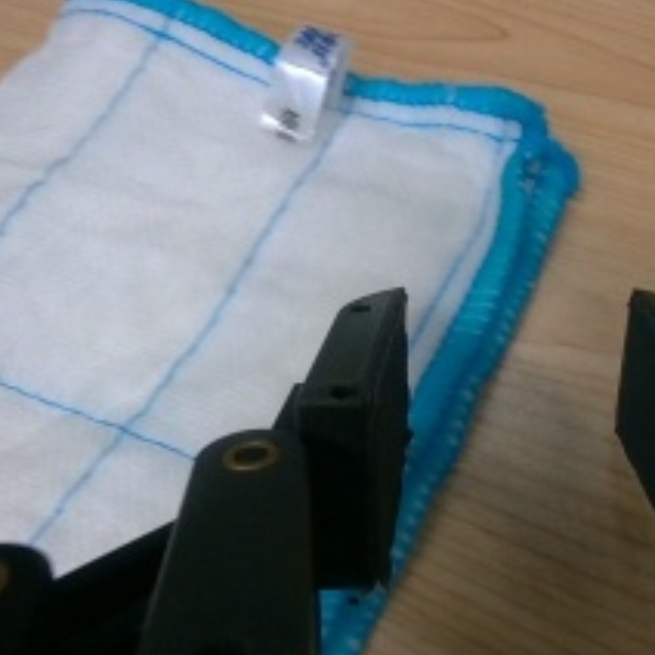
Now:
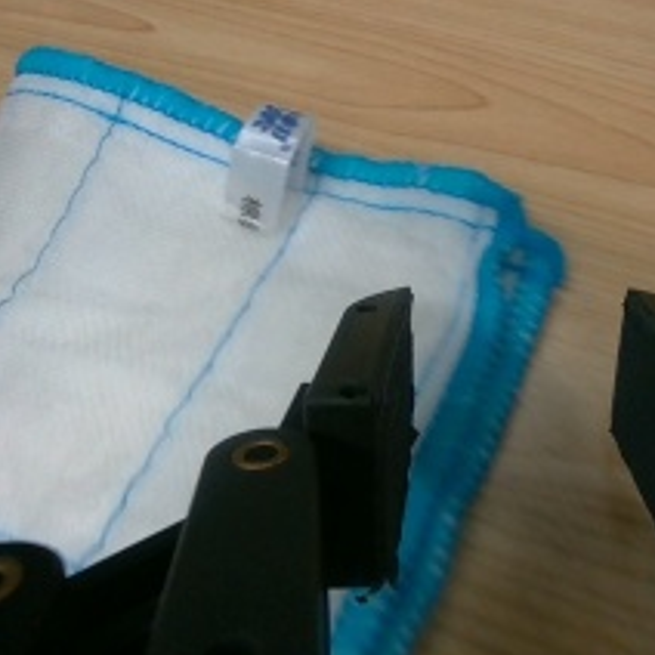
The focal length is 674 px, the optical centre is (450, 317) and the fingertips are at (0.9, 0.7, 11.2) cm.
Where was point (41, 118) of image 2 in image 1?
[91, 33]
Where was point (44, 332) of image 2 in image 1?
[84, 216]
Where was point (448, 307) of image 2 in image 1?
[474, 212]
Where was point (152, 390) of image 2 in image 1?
[196, 279]
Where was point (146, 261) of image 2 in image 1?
[187, 160]
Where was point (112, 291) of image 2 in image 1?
[152, 184]
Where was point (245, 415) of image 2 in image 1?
[286, 302]
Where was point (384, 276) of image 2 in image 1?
[414, 182]
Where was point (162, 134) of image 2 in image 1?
[204, 51]
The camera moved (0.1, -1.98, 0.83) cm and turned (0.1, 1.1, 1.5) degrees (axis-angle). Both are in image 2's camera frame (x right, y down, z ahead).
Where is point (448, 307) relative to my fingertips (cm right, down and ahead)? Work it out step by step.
In image 1: (474, 212)
Lens distortion: small
With the camera's turn undone = (474, 212) rotated by (-0.1, -1.1, -1.5) degrees = (458, 213)
Disparity in y = 213 − 307 = -94 px
Pixels from centre = 213 − 317 = -104 px
Depth = (focal length × move down − pixels from centre × move ahead) / disparity = (674 × (-1.98) − (-104) × 0.83) / (-94) = (-1334.52 − (-86.32)) / (-94) = -1248.2 / (-94) = 13.3 cm
Right of the camera = (x − centre x) × depth / focal length = (448 − 450) × 13.3 / 674 = 0.0 cm
Down from the camera = (y − centre y) × depth / focal length = (307 − 317) × 13.3 / 674 = -0.2 cm
From the fingertips = (right, down, depth) − fingertips = (0.0, -0.2, 13.3) − (0.9, 0.7, 11.2) = (-0.9, -0.9, 2.1) cm
Between the fingers? no
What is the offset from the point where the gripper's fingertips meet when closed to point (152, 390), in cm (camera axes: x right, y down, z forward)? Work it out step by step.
In image 1: (196, 279)
Lens distortion: small
With the camera's turn undone = (196, 279) rotated by (-0.1, -1.1, -1.5) degrees = (180, 287)
Disparity in y = 287 − 390 = -103 px
Pixels from centre = 287 − 317 = -30 px
Depth = (focal length × move down − pixels from centre × move ahead) / disparity = (674 × (-1.98) − (-30) × 0.83) / (-103) = (-1334.52 − (-24.9)) / (-103) = -1309.62 / (-103) = 12.7 cm
Right of the camera = (x − centre x) × depth / focal length = (152 − 450) × 12.7 / 674 = -5.6 cm
Down from the camera = (y − centre y) × depth / focal length = (390 − 317) × 12.7 / 674 = 1.4 cm
From the fingertips = (right, down, depth) − fingertips = (-5.6, 1.4, 12.7) − (0.9, 0.7, 11.2) = (-6.5, 0.7, 1.5) cm
Between the fingers? no
